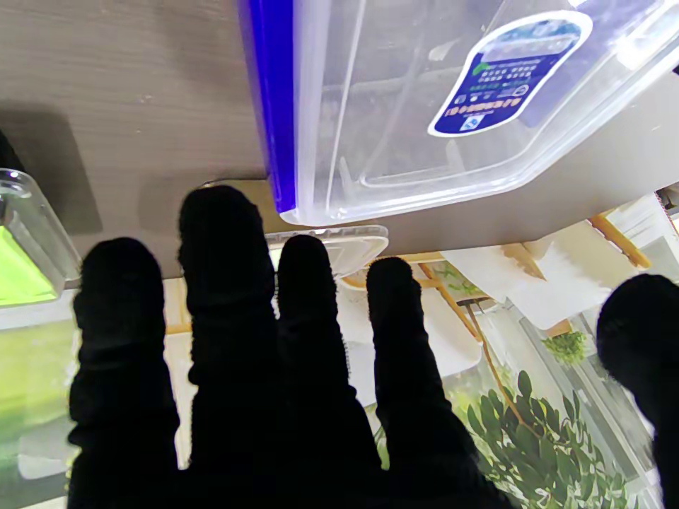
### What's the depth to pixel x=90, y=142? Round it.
Depth: 20 centimetres.

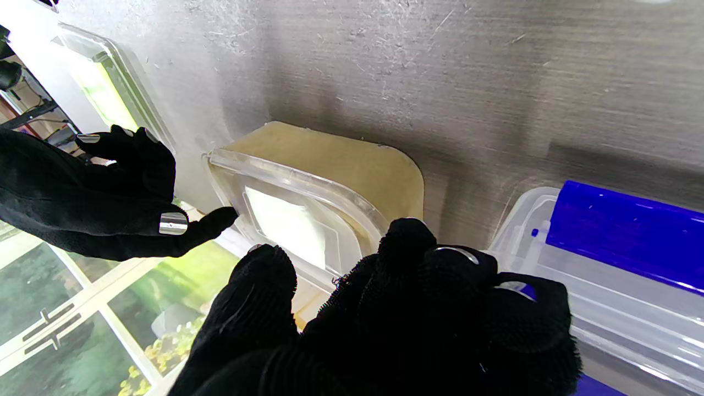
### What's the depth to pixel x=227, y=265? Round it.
Depth: 45 centimetres.

